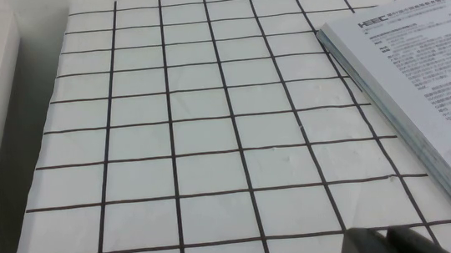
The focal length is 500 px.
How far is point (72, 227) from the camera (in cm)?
31.9
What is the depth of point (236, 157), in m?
0.363
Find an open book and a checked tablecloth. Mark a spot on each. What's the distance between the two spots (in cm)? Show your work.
Open book: at (396, 55), depth ≈ 42.1 cm
Checked tablecloth: at (167, 164), depth ≈ 36.1 cm
Gap across the image ≈ 20.7 cm
Depth gap = 42.1 − 36.1 = 6.0 cm
Straight-line distance = √(gap across the image² + depth gap²) = √(20.7² + 6.0²) = 21.6 cm
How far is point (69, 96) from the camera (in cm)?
43.0
